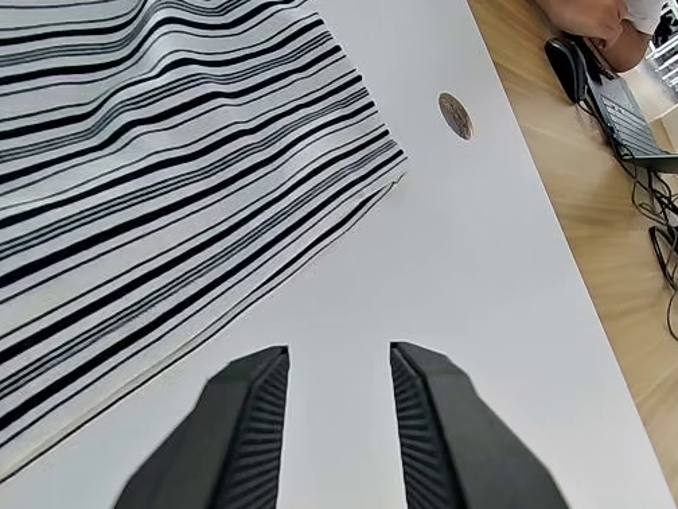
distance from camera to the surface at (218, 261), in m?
About 0.19 meters.

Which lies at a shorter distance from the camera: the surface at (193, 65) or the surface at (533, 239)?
The surface at (193, 65).

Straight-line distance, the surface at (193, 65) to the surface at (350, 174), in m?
About 0.10 meters.

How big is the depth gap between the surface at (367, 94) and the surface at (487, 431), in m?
About 0.24 meters.

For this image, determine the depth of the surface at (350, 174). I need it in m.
About 0.26 meters.

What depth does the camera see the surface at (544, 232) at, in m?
About 0.40 meters.

